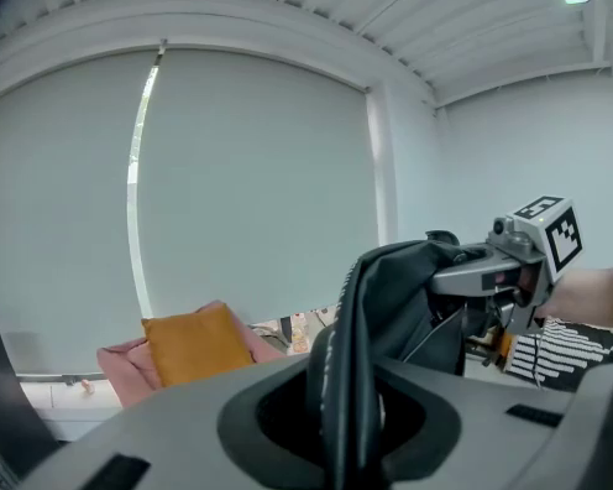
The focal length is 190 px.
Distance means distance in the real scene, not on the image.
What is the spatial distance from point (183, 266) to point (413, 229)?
160.4cm

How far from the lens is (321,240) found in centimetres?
126.8

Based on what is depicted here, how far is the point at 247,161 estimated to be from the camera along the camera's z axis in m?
1.064

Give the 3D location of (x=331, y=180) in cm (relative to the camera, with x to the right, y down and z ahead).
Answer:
(17.3, -46.4, 128.8)

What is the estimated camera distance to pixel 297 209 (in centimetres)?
119.6

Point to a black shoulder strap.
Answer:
[346,392]

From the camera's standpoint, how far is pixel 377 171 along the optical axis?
142.0cm

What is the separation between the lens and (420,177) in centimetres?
140.2

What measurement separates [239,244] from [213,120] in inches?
29.71

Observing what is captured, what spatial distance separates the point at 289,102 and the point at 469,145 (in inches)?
69.74

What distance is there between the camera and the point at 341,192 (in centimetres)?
131.9

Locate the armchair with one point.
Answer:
(125,361)

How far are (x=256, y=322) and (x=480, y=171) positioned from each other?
2369mm

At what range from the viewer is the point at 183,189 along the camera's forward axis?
929mm

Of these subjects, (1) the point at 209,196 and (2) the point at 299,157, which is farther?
(2) the point at 299,157

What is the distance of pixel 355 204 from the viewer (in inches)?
53.89

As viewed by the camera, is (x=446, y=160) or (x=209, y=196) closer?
(x=209, y=196)

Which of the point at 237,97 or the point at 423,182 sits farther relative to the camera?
the point at 423,182

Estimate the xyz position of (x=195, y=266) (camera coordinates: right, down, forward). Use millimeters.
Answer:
(-613, 110, 966)
